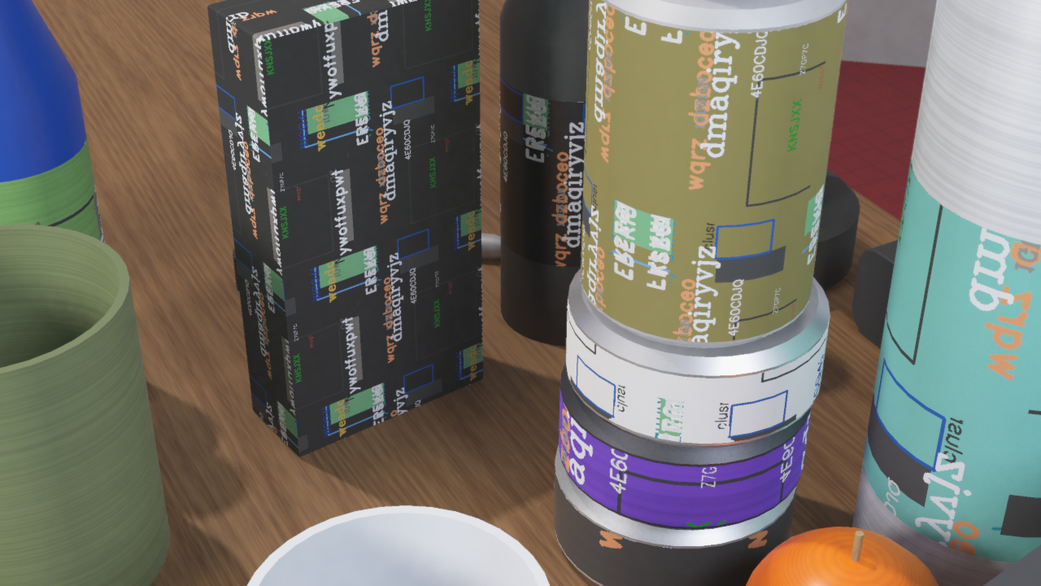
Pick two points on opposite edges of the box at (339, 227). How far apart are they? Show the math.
Physical size ≈ 9.5 cm
Endpoints: (232, 229), (480, 226)
Size in the image = √((480 - 232)² + (229 - 226)²) = 248 px
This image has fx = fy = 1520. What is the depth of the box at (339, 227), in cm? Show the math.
Depth = focal length × physical size / size in the image = 1520 × 9.5 / 248 = 58.2 cm
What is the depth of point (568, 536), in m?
0.53
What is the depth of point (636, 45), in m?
0.42
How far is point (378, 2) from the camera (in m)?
0.52
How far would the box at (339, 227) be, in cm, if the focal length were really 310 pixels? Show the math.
Depth = focal length × physical size / size in the image = 310 × 9.5 / 248 = 11.9 cm
